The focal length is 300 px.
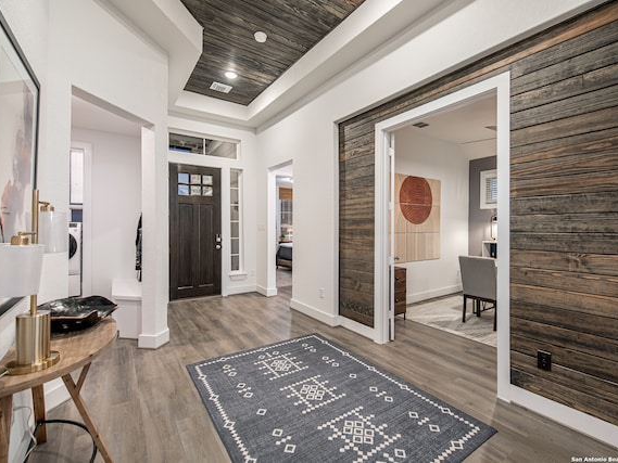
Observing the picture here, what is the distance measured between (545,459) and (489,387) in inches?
29.0

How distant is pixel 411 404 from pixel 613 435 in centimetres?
111

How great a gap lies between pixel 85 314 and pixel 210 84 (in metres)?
4.02

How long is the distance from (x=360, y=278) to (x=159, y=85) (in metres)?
3.05

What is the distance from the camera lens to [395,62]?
295 centimetres

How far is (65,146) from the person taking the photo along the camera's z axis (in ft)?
7.65

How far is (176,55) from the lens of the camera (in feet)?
11.2

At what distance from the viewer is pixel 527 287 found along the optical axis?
207 centimetres

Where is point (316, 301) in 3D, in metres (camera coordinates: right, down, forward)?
(0.11, 0.98, 4.17)

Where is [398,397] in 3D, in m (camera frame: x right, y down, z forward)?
(0.66, 1.23, 2.23)

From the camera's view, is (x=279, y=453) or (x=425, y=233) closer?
(x=279, y=453)

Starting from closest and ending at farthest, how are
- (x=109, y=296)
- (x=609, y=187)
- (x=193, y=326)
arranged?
1. (x=609, y=187)
2. (x=193, y=326)
3. (x=109, y=296)

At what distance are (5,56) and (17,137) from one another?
37 centimetres

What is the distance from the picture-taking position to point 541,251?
1.99m

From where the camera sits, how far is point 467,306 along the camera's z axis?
474cm

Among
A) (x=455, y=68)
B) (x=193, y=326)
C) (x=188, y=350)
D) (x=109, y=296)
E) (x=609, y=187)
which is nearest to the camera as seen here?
(x=609, y=187)

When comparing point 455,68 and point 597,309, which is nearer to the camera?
point 597,309

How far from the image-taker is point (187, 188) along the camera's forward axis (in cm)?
522

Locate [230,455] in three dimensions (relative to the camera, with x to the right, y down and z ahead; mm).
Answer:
(-435, 1259, 1705)

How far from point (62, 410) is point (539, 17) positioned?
419 cm

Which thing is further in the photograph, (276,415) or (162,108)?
(162,108)

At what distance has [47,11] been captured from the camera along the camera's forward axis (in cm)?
216

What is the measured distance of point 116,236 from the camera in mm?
4929
